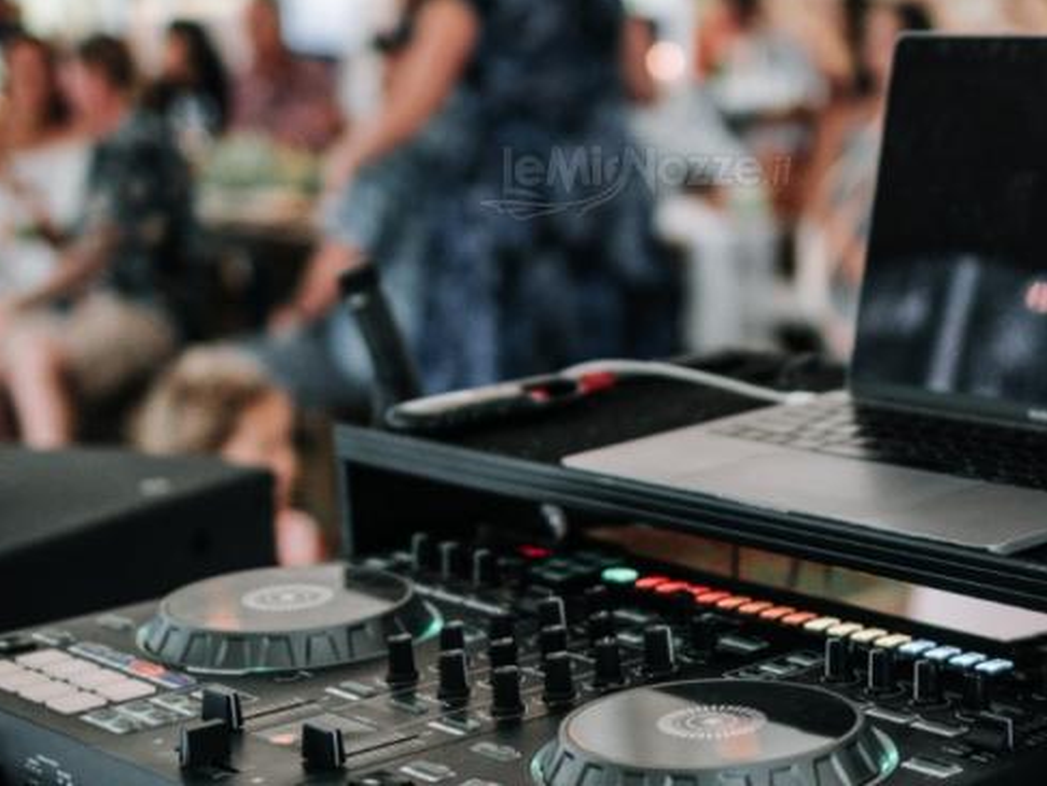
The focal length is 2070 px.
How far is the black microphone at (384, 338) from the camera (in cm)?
133.2
